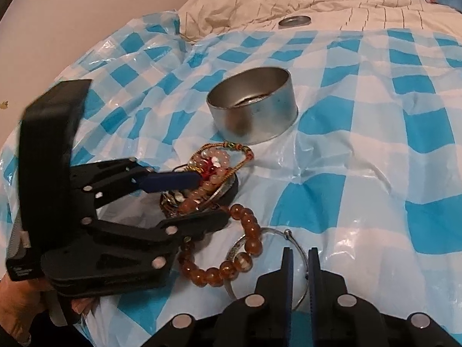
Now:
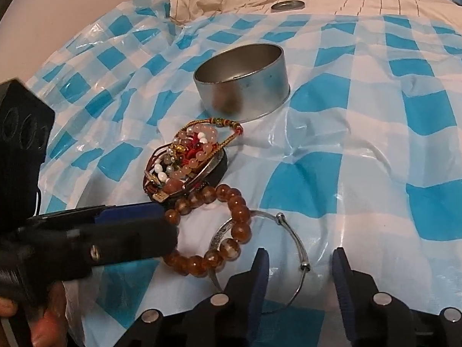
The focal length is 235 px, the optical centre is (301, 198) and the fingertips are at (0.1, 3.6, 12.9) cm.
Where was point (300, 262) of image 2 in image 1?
[305, 272]
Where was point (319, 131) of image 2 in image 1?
[324, 153]
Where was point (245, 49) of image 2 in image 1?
[254, 72]
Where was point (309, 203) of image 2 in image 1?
[314, 220]
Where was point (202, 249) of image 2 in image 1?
[218, 262]
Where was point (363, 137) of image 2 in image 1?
[366, 158]
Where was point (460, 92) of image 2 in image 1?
[460, 108]
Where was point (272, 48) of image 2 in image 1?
[280, 72]
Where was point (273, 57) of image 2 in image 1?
[281, 81]
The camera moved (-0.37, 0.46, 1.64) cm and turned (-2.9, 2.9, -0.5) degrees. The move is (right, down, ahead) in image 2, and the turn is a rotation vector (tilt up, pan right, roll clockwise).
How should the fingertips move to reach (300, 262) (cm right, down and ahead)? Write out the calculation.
In image 1: (305, 272)
Lens distortion: small
Corrected for the turn = (305, 272) rotated by (2.9, -2.9, 0.5) degrees = (293, 259)
Disparity in x = 293 - 300 = -7 px, too small to triangulate
Estimated depth ≈ 12.6 cm
Right of the camera = (x - centre x) * depth / focal length = (300 - 301) * 12.6 / 235 = -0.1 cm
Down from the camera = (y - centre y) * depth / focal length = (262 - 198) * 12.6 / 235 = 3.4 cm
Offset = (right, down, depth) - fingertips = (-0.1, 3.4, 12.6) - (0.1, 3.6, 12.9) = (-0.2, -0.2, -0.3) cm
Between the fingers? yes
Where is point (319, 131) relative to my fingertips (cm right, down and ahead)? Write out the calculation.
In image 1: (324, 153)
Lens distortion: too large to triangulate
Estimated depth ≈ 18.4 cm
Right of the camera ≈ 1.4 cm
Down from the camera ≈ -5.4 cm
Offset = (right, down, depth) - fingertips = (1.4, -5.4, 18.4) - (0.1, 3.6, 12.9) = (1.3, -9.0, 5.5) cm
Between the fingers? no
